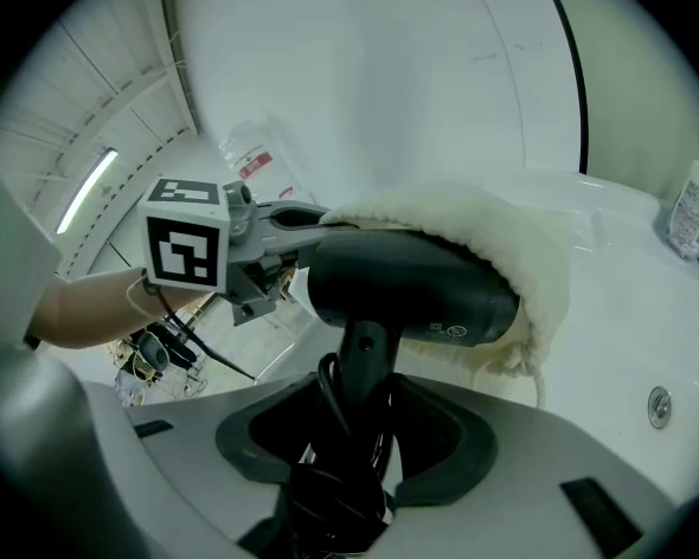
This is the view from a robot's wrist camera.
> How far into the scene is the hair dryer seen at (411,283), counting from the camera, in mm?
approx. 91 millimeters
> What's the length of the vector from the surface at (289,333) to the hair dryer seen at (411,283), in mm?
approx. 1607 millimeters
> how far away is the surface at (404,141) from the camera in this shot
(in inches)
approx. 13.9 inches
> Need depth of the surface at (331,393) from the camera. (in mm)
approx. 81 millimeters
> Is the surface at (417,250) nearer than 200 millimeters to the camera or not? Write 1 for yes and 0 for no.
1
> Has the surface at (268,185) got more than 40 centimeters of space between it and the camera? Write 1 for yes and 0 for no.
1
